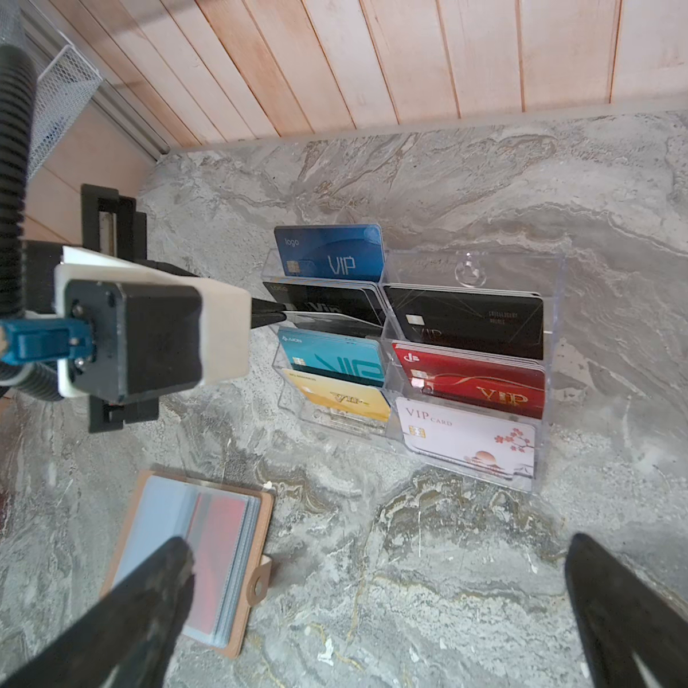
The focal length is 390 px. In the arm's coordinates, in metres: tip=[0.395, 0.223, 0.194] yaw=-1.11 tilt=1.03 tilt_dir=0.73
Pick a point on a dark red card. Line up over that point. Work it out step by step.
Dark red card: at (481, 383)
Spot straight below the gripper: (490, 561)
Gap right in the picture ≈ 0.016 m, after correcting for the viewing angle (in raw pixels, the point is left of the landing spot)
Gap up in the picture ≈ 0.087 m
Picture right, in the arm's axes = (cos(yaw), sin(yaw)) = (cos(-1.11), sin(-1.11)) = (0.445, -0.896)
Picture up, in the arm's axes = (-sin(yaw), cos(yaw)) = (0.896, 0.445)
Move = gap right · picture right + gap up · picture up = 0.016 · (0.445, -0.896) + 0.087 · (0.896, 0.445) = (0.085, 0.024) m
New position = tip + move = (0.395, 0.223) + (0.085, 0.024) = (0.480, 0.247) m
Distance to move = √(0.085² + 0.024²) = 0.088 m
Already lined up (within 0.02 m)? 0.088 ≥ 0.02, so no
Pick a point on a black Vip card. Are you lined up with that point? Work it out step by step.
Black Vip card: at (496, 323)
Spot straight below the gripper: (490, 561)
Gap right in the picture ≈ 0.033 m
Gap up in the picture ≈ 0.109 m
Picture right, in the arm's axes = (cos(yaw), sin(yaw)) = (cos(-1.11), sin(-1.11)) = (0.445, -0.896)
Picture up, in the arm's axes = (-sin(yaw), cos(yaw)) = (0.896, 0.445)
Move = gap right · picture right + gap up · picture up = 0.033 · (0.445, -0.896) + 0.109 · (0.896, 0.445) = (0.112, 0.019) m
New position = tip + move = (0.395, 0.223) + (0.112, 0.019) = (0.507, 0.242) m
Distance to move = √(0.112² + 0.019²) = 0.114 m
Lined up (within 0.02 m)? 0.114 ≥ 0.02, so no
